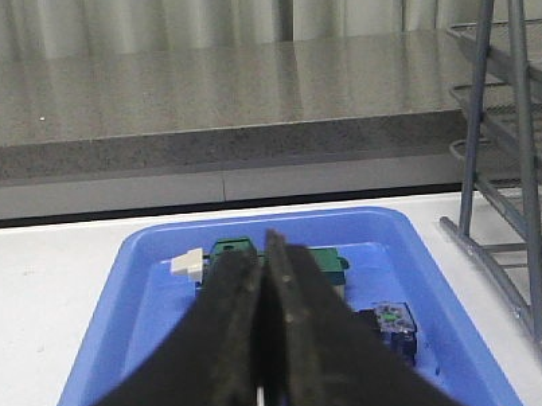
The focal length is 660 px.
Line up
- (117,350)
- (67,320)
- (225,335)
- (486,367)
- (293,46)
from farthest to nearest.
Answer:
(293,46) → (67,320) → (117,350) → (486,367) → (225,335)

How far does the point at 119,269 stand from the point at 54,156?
0.684 ft

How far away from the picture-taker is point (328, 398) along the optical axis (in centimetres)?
7.4

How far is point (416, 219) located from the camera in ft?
2.217

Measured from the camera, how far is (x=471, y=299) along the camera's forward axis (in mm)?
538

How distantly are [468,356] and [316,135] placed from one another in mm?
342

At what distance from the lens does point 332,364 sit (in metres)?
0.080

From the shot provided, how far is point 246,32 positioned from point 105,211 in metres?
0.617

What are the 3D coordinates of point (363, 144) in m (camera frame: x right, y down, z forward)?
(0.101, -0.064, 0.717)

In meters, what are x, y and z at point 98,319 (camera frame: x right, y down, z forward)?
(-0.126, 0.084, 0.493)

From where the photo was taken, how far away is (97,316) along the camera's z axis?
1.629 feet

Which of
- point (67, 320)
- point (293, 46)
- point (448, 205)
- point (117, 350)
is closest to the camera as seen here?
point (117, 350)

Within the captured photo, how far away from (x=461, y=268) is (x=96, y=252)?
34.8 cm

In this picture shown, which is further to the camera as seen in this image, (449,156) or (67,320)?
(449,156)

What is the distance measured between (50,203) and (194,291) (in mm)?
256

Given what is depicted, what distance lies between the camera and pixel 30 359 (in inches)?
19.83

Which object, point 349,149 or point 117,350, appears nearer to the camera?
point 117,350

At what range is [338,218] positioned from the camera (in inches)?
24.72

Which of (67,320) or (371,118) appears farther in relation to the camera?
(371,118)

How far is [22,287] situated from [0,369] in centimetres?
12.6

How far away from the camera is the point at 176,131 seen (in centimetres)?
70.7

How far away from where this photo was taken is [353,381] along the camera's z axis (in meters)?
0.077

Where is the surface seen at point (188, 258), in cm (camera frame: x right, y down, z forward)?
(-6.6, 4.5, 53.9)
